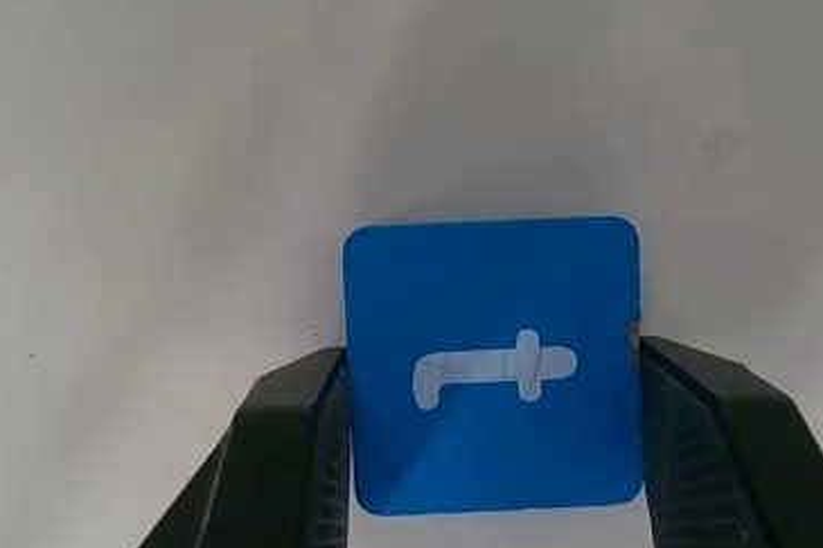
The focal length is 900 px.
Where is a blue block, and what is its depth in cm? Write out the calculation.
Location: (490, 328)
Edges: (489, 222), (500, 508)
Apparent size = sqrt((500 - 489)^2 + (508 - 222)^2) = 286 px
True size ≈ 3.1 cm
Distance from the camera = focal length * true size / apparent size = 900 * 3.1 / 286 = 9.8 cm
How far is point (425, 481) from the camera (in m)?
0.095
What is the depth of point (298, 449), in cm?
7.2
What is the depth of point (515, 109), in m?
0.108
